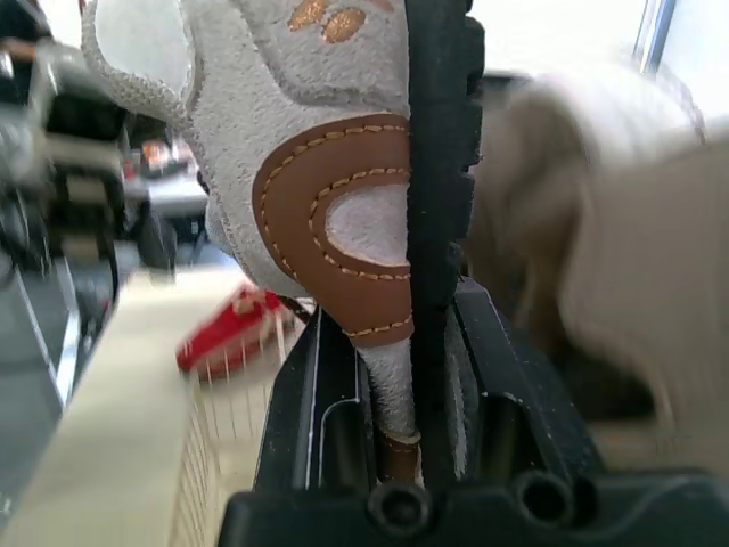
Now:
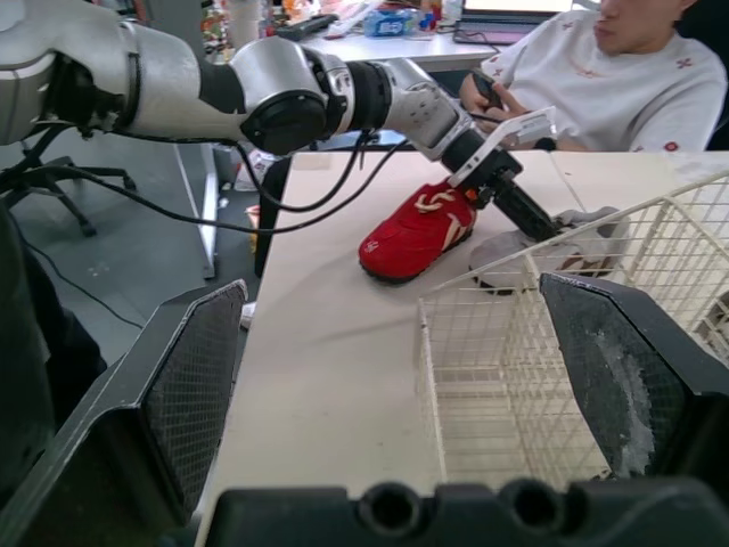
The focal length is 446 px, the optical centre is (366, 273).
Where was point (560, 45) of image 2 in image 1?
hidden
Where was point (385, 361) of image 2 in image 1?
[191, 457]
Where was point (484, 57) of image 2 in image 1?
hidden
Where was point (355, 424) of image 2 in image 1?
[148, 527]
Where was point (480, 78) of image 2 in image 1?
hidden
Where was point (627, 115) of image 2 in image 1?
hidden
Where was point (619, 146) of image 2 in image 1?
hidden
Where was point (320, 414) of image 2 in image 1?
[109, 524]
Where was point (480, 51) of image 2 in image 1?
hidden
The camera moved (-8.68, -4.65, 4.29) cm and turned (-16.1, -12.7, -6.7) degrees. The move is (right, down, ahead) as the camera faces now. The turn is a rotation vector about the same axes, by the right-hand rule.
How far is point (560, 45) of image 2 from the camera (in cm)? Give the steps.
Match in image 1: hidden, so can't triangulate
Estimated depth ≈ 97.2 cm
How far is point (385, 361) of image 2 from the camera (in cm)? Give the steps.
Match in image 1: (191, 457)
Lens distortion: small
Without the rotation = (191, 457) rotated by (16.1, 12.7, 6.7) degrees = (294, 303)
Disparity in x = 294 - 385 = -91 px
Pixels from centre = 294 - 366 = -72 px
Depth = (focal length · move right - pixels from centre · move ahead) / disparity = (446 · (-8.68) - (-72) · 4.29) / (-91) = (-3871.28 - (-308.88)) / (-91) = -3562.4 / (-91) = 39.1 cm
